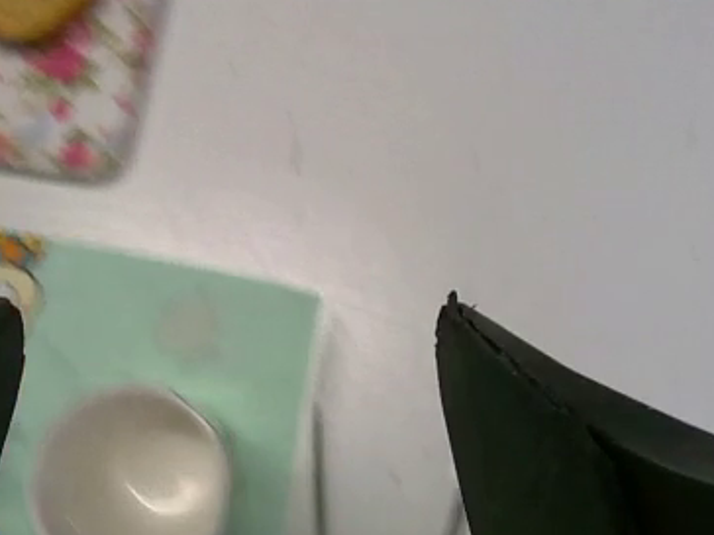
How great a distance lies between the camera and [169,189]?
17.61 inches

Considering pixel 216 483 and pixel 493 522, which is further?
pixel 216 483

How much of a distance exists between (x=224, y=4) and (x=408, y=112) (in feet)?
0.44

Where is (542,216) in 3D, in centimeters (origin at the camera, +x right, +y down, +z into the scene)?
(10.6, -3.0, 46.3)

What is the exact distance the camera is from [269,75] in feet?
1.53

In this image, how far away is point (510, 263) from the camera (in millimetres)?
456

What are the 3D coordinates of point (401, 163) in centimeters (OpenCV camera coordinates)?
(2.5, -6.2, 46.2)

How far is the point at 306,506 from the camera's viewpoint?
1.381 feet

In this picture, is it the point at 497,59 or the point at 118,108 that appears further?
the point at 497,59

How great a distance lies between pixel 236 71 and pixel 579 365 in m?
0.26

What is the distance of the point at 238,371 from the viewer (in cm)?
43.1

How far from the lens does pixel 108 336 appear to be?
0.43 meters

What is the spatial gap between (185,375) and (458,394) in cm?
31.2

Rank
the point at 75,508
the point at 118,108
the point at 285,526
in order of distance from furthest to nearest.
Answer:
the point at 118,108 → the point at 285,526 → the point at 75,508

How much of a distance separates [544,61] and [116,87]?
0.862ft

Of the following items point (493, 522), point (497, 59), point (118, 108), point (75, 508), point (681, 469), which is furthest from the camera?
point (497, 59)

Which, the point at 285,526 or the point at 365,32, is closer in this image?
the point at 285,526

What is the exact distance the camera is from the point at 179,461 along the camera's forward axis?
31.7 cm

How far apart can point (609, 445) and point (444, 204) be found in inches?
14.90

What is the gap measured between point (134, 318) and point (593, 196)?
27.6 centimetres

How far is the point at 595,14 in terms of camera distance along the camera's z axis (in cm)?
49.0

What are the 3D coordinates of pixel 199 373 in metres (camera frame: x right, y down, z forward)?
(-0.089, 0.060, 0.428)

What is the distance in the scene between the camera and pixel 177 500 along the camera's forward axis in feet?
1.03
